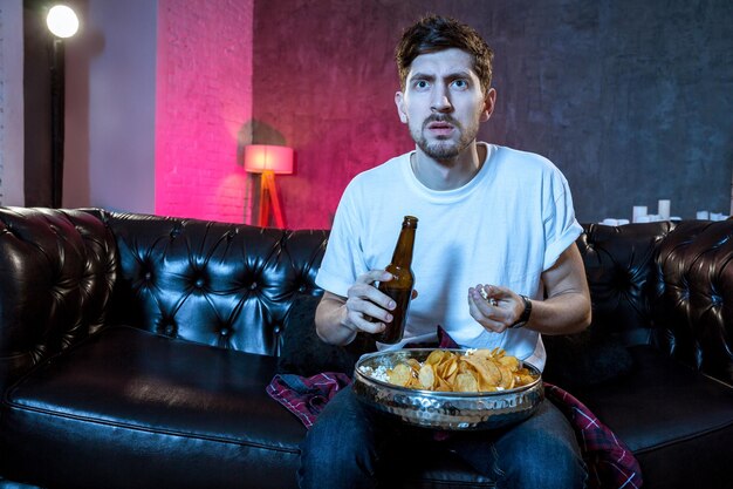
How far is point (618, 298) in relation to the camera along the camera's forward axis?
6.49 feet

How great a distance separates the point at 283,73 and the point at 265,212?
129cm

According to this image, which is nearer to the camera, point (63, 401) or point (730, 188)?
point (63, 401)

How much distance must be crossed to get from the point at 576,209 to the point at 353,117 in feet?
6.56

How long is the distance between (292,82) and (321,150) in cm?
67

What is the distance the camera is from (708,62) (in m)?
4.32

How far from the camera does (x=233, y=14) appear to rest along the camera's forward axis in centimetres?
523

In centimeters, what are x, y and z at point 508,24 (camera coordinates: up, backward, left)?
(172, -474, -111)

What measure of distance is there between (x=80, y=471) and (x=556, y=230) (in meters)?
1.18

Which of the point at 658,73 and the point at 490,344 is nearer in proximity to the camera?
the point at 490,344

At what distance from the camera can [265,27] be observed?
17.9 ft

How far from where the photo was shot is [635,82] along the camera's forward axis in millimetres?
4469

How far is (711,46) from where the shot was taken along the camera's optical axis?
4309 mm

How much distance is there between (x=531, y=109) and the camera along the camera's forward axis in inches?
185

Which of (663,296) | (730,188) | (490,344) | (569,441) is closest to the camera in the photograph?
(569,441)

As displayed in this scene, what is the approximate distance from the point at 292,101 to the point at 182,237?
3.58m

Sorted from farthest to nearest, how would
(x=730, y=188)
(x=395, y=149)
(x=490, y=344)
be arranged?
(x=395, y=149)
(x=730, y=188)
(x=490, y=344)

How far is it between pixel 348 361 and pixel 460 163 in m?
0.63

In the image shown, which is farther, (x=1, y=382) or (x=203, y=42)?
(x=203, y=42)

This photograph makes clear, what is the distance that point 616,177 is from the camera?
4.56m

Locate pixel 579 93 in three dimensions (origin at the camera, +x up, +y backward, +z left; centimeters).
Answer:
(114, -459, -161)

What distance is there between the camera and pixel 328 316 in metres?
1.32

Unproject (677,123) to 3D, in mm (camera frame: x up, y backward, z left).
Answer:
(873, -4398, -2251)
